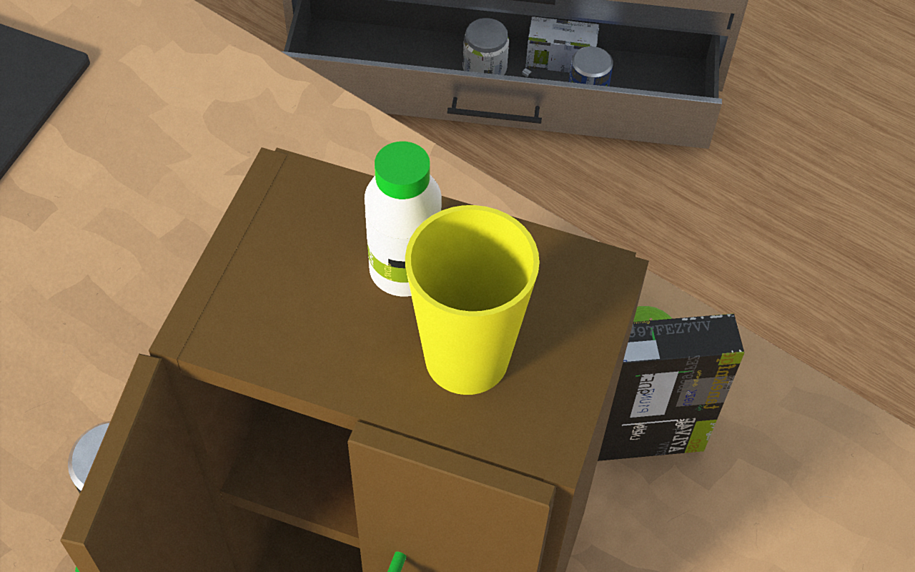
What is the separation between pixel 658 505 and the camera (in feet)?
3.669

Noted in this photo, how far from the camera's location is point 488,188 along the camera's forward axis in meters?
1.302

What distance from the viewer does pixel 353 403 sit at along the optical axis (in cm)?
73.1

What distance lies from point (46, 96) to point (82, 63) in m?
0.055

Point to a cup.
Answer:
(470,279)

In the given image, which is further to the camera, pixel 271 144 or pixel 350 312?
pixel 271 144

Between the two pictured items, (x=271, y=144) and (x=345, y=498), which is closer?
(x=345, y=498)

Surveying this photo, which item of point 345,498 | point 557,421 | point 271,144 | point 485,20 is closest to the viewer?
point 557,421

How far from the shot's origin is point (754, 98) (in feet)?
8.016

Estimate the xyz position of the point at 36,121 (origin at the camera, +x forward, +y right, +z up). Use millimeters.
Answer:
(1322, -430, 168)

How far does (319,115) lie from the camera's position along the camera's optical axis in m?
1.349

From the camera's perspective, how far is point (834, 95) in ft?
8.042

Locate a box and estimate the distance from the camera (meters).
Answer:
(672, 386), 1.034 meters

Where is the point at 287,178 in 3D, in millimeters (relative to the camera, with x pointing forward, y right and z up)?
(817, -108, 68)

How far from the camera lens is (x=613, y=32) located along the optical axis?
2437 millimetres

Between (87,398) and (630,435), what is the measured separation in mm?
485

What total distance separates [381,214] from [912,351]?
5.412 feet

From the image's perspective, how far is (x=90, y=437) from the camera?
100.9 cm

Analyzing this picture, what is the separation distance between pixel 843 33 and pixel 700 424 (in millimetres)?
1659
